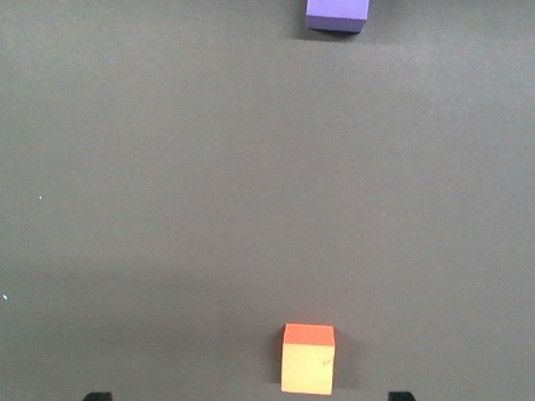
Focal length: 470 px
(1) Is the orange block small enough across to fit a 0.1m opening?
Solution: yes
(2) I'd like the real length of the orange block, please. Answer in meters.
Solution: approximately 0.084m
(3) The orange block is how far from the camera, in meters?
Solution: approximately 0.565m
